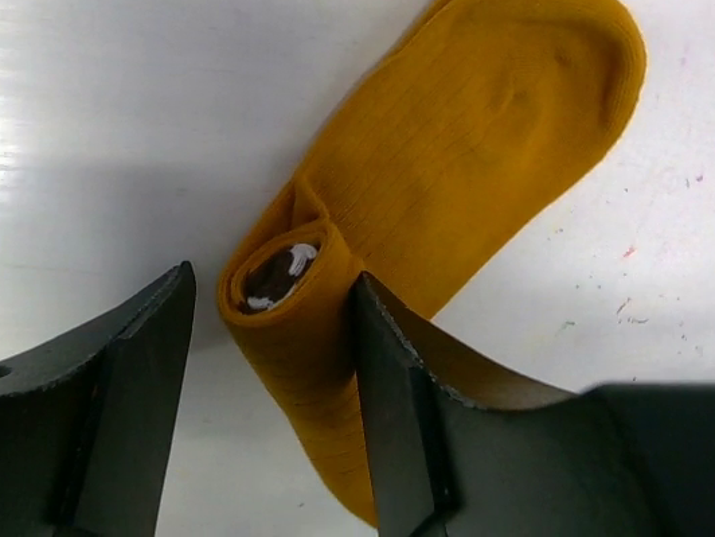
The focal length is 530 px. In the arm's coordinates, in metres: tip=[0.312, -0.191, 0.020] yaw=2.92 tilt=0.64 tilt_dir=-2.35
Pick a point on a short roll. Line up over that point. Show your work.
Short roll: at (284, 296)
Spot straight below the gripper: (271, 279)
Gap right in the picture ≈ -0.002 m
Gap up in the picture ≈ 0.003 m
Picture right, in the arm's axes = (cos(yaw), sin(yaw)) = (cos(2.92), sin(2.92)) = (-0.976, 0.220)
Picture up, in the arm's axes = (-sin(yaw), cos(yaw)) = (-0.220, -0.976)
Move = gap right · picture right + gap up · picture up = -0.002 · (-0.976, 0.220) + 0.003 · (-0.220, -0.976) = (0.001, -0.003) m
New position = tip + move = (0.312, -0.191) + (0.001, -0.003) = (0.313, -0.194) m
Length of the move = √(0.001² + (-0.003)²) = 0.003 m
Lined up before the move (within 0.02 m)? 0.003 < 0.02, so yes
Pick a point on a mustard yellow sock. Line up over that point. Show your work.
Mustard yellow sock: at (496, 120)
Spot straight below the gripper: (271, 279)
Gap right in the picture ≈ 0.076 m
Gap up in the picture ≈ 0.041 m
Picture right, in the arm's axes = (cos(yaw), sin(yaw)) = (cos(2.92), sin(2.92)) = (-0.976, 0.220)
Picture up, in the arm's axes = (-sin(yaw), cos(yaw)) = (-0.220, -0.976)
Move = gap right · picture right + gap up · picture up = 0.076 · (-0.976, 0.220) + 0.041 · (-0.220, -0.976) = (-0.083, -0.023) m
New position = tip + move = (0.312, -0.191) + (-0.083, -0.023) = (0.229, -0.214) m
Length of the move = √((-0.083)² + (-0.023)²) = 0.086 m
Lined up before the move (within 0.02 m)? 0.086 ≥ 0.02, so no
